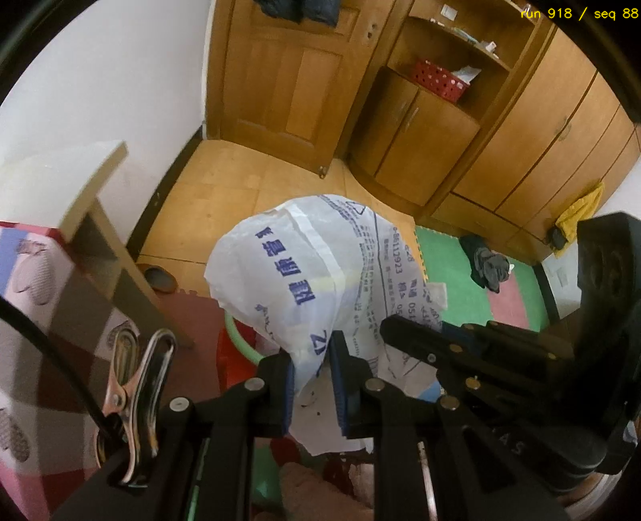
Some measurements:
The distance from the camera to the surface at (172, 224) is one thousand fourteen millimetres.
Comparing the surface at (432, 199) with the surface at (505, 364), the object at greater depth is the surface at (432, 199).
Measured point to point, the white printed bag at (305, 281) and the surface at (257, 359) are two hundred eighty-five millimetres apart.
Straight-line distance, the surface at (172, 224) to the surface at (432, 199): one thousand three hundred ninety-five millimetres.
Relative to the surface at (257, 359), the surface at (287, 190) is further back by nine hundred thirty-six millimetres.
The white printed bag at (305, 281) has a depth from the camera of one hundred nine millimetres.
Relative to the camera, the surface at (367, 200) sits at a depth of one thousand four hundred two millimetres.
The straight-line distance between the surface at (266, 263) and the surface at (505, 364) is one hundred forty-five millimetres.
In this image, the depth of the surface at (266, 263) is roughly one hundred eleven millimetres.
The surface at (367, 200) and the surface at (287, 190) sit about four hundred eighty-two millimetres from each other.
